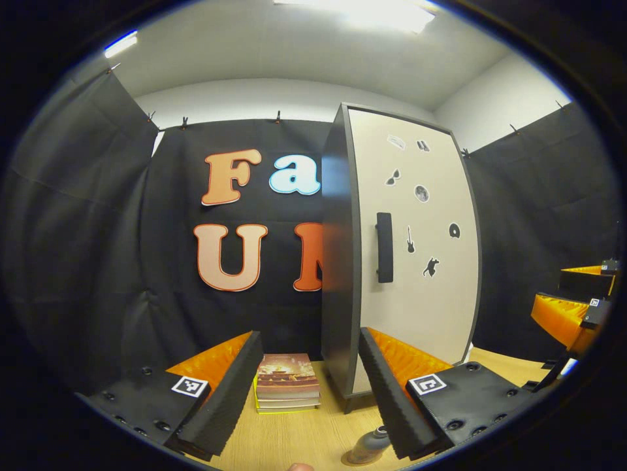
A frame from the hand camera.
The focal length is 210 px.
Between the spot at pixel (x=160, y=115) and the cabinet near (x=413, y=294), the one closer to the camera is the cabinet near (x=413, y=294).
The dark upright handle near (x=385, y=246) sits 38.3cm from the camera.
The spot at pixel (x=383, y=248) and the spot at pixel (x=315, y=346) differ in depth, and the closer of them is the spot at pixel (x=383, y=248).
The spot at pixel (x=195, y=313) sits 74.7cm from the camera.
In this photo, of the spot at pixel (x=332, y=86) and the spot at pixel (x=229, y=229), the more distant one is the spot at pixel (x=332, y=86).
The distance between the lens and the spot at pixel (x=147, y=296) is 64.6cm.
